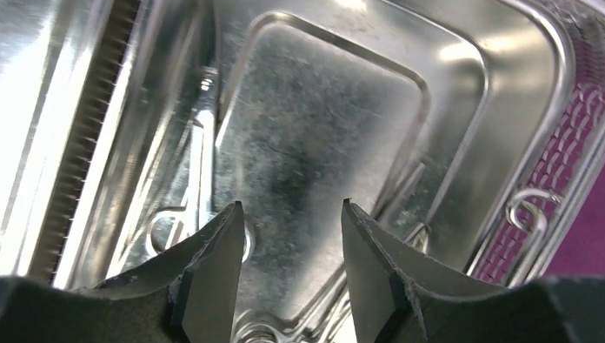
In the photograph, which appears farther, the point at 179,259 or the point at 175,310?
the point at 179,259

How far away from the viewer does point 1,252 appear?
0.179m

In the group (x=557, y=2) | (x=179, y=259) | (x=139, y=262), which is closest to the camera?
(x=179, y=259)

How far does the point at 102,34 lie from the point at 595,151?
6.95 inches

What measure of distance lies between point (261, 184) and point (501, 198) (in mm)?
107

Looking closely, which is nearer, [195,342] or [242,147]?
[195,342]

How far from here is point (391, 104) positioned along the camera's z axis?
0.185 metres

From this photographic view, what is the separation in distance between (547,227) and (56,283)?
188mm

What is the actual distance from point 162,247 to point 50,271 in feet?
0.175

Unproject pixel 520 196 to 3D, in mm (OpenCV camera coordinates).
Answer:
(86, 10, 149)

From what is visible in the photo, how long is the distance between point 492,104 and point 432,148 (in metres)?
0.034

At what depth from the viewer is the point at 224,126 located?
0.580 feet

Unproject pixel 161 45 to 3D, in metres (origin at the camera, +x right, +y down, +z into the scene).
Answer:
(-0.062, -0.055, 0.164)

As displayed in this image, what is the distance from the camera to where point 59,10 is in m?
0.159

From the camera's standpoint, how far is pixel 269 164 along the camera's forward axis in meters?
0.183

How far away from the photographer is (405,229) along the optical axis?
0.199m

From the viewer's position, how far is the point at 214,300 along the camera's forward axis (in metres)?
0.092

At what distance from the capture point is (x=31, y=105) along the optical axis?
0.544 ft

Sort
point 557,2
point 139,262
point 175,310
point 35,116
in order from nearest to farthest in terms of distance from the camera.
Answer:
point 175,310 → point 557,2 → point 35,116 → point 139,262

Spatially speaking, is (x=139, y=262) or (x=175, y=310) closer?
(x=175, y=310)

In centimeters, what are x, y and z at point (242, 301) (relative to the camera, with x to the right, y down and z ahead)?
(-3.2, 6.9, 19.8)

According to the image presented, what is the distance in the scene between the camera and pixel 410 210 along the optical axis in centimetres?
19.7

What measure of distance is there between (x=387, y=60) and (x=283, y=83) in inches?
2.01
